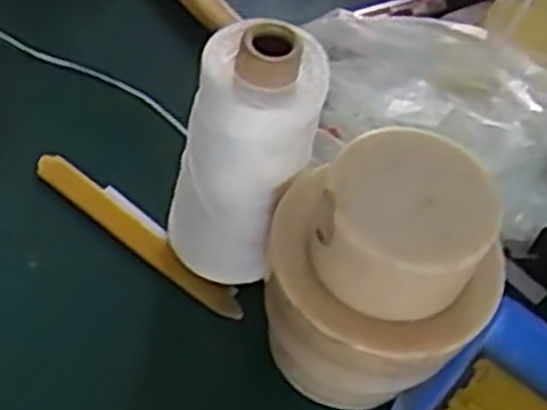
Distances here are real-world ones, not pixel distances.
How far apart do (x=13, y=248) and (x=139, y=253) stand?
7.9cm

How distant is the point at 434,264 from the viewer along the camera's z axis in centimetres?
38.5

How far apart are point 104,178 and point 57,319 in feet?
0.343

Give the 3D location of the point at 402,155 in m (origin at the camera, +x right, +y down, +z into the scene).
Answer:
(0.059, -0.023, 0.417)

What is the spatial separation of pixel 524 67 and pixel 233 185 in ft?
0.665

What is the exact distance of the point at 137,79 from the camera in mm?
619

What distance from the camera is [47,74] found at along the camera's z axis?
616 millimetres

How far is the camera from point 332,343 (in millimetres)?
418

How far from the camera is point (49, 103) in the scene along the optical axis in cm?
60.1

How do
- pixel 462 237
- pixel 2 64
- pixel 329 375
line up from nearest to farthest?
1. pixel 462 237
2. pixel 329 375
3. pixel 2 64

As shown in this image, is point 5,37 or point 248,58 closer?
point 248,58

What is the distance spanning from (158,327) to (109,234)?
7.2cm

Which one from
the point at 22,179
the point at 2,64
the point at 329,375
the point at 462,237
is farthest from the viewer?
the point at 2,64

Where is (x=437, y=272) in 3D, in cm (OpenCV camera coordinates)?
(7.0, 3.0, 39.0)

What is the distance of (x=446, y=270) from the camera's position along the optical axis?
1.271 feet

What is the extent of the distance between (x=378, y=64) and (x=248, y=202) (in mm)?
191

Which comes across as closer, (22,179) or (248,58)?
(248,58)

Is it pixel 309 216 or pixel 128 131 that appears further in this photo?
pixel 128 131

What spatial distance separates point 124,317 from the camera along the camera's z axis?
0.517 meters

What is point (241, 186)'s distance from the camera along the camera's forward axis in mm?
456

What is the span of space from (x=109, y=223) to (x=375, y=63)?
0.700 feet

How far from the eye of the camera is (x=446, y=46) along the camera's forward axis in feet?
1.903

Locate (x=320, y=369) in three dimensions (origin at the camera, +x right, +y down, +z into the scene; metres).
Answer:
(0.024, 0.085, 0.456)
